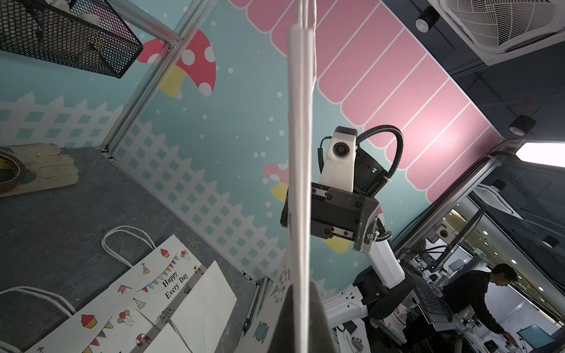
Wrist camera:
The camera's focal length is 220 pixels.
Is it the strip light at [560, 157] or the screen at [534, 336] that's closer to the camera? strip light
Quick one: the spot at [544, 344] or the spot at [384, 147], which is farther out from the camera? spot at [544, 344]
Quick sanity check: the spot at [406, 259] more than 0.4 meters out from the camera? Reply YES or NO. YES
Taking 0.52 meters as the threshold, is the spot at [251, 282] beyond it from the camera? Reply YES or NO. YES
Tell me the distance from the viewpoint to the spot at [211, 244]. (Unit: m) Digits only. 0.81
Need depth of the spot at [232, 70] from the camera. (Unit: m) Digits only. 0.75
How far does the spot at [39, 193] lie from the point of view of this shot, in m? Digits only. 0.55
